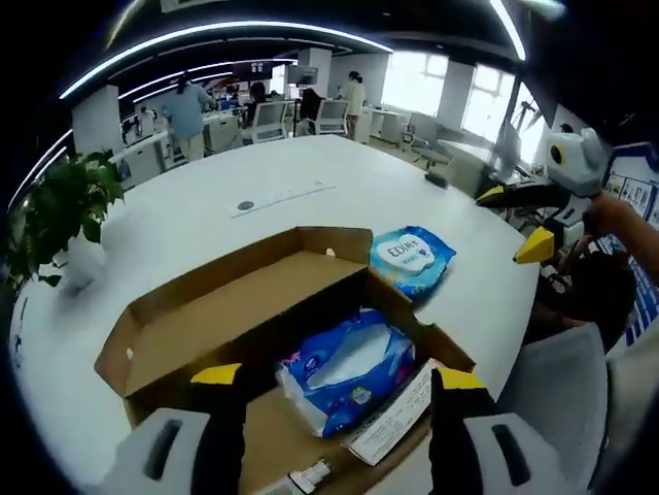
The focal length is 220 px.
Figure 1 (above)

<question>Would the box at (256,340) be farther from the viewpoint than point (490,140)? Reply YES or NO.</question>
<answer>NO</answer>
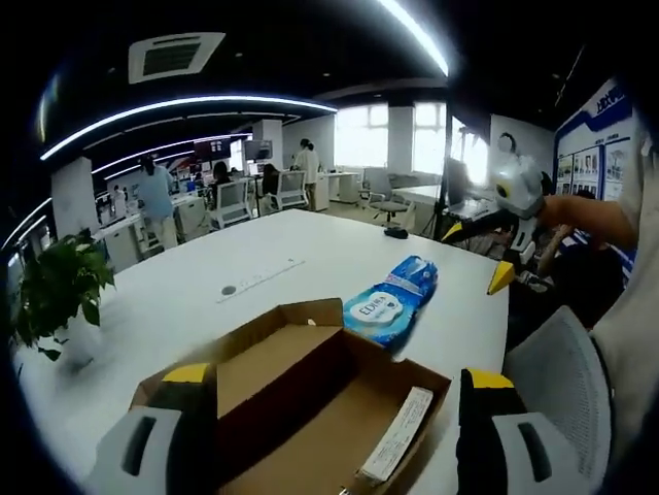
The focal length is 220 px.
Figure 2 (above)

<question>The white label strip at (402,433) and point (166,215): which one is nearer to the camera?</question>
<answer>white label strip at (402,433)</answer>
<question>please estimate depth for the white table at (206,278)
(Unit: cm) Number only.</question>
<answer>54.8</answer>
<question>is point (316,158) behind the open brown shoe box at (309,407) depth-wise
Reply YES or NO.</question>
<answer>YES</answer>
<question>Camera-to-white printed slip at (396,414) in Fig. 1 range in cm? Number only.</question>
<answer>14.9</answer>
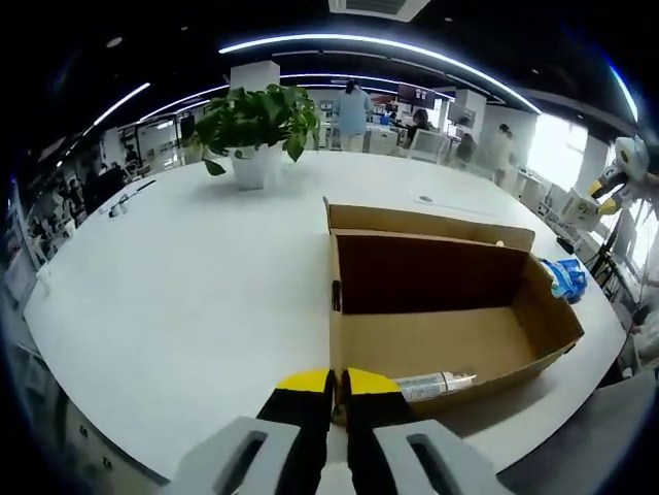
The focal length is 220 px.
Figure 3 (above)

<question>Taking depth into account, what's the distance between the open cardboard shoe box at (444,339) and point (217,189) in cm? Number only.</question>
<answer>67.0</answer>
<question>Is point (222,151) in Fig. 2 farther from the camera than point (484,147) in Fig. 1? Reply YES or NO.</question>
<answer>NO</answer>
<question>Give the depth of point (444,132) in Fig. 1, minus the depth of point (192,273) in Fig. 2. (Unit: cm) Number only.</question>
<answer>274.3</answer>
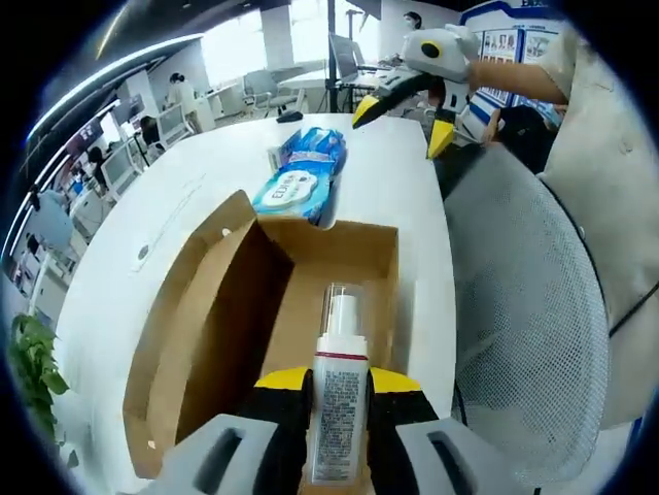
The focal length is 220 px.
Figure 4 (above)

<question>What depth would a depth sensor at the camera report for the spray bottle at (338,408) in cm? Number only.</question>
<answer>8.9</answer>
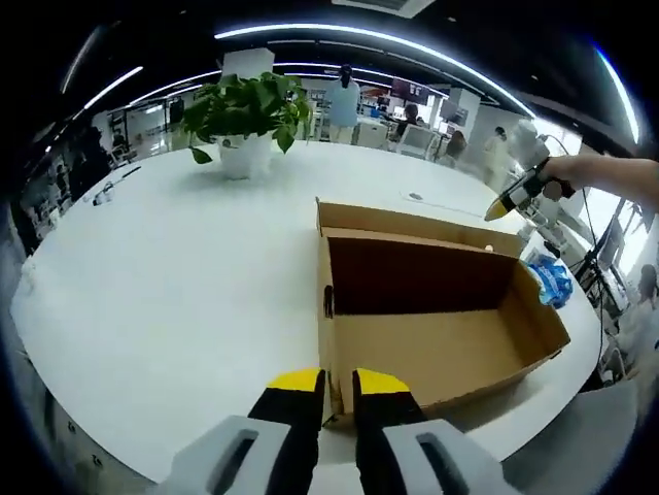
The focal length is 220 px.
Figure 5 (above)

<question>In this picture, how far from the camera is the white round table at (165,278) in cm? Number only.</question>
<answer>23.8</answer>
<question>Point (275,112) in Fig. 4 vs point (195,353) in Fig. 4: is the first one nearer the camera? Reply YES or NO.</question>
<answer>NO</answer>
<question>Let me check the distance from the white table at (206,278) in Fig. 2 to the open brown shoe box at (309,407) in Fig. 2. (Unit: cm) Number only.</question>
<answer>48.6</answer>
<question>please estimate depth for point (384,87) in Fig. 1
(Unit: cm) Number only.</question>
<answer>357.3</answer>
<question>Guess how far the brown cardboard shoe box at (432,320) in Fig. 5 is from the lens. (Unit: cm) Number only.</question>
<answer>25.3</answer>
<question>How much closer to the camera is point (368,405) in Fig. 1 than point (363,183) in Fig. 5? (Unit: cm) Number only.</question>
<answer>39.4</answer>
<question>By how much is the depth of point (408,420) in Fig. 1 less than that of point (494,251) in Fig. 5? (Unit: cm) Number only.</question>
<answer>16.3</answer>
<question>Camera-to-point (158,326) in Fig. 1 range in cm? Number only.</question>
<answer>20.2</answer>
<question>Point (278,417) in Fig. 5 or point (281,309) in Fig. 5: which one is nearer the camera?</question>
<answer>point (278,417) in Fig. 5</answer>
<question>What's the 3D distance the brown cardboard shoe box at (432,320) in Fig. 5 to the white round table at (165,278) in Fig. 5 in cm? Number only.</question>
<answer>37.3</answer>
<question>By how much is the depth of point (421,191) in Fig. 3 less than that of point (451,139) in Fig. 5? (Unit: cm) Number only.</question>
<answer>191.0</answer>
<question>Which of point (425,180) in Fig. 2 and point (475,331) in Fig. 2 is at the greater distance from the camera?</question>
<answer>point (425,180) in Fig. 2</answer>
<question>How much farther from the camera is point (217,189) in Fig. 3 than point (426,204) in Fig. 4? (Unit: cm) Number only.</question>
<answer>19.7</answer>
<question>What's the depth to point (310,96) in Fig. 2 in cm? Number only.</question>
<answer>377.9</answer>
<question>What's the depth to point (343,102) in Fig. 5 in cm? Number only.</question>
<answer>203.4</answer>
